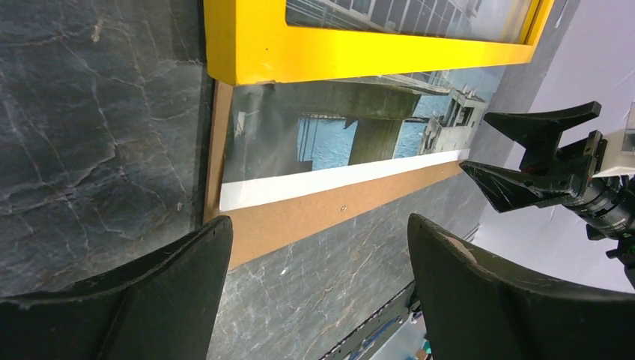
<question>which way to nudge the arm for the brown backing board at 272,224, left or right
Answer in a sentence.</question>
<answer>Relative to the gripper, the brown backing board at 272,224 is on the left.</answer>
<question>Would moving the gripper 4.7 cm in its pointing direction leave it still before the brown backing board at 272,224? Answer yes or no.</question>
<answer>no</answer>
